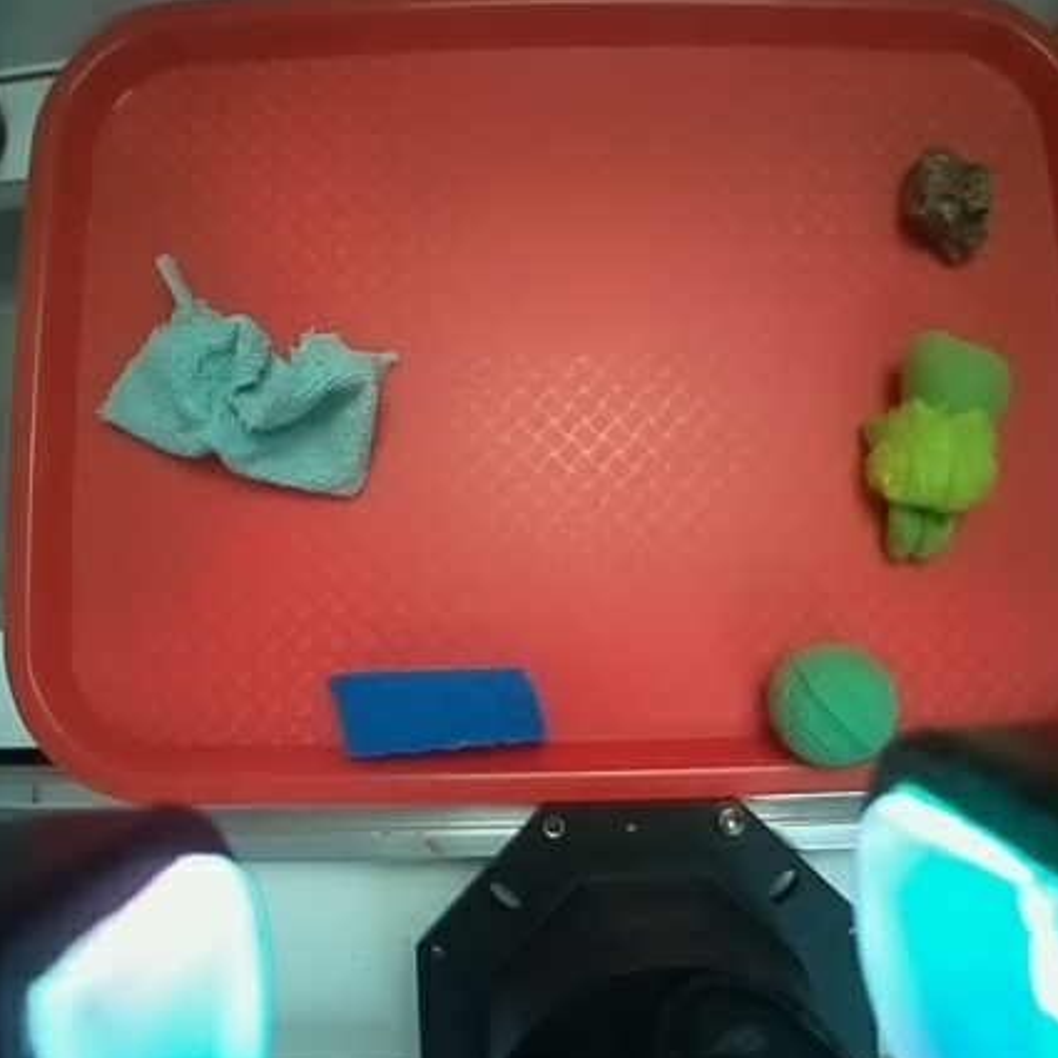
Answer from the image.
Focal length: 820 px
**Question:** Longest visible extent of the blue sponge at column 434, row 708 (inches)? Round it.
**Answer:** 3 in.

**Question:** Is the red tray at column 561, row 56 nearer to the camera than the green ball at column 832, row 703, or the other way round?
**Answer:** The green ball is the nearer one.

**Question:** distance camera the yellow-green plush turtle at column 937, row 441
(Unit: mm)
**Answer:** Its depth is about 271 mm.

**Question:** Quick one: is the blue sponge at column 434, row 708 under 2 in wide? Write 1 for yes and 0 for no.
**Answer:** 1

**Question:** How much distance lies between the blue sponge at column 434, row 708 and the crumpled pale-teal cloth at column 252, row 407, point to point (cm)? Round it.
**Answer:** 12 cm or so.

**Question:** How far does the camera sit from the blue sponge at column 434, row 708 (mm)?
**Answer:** About 281 mm from the camera.

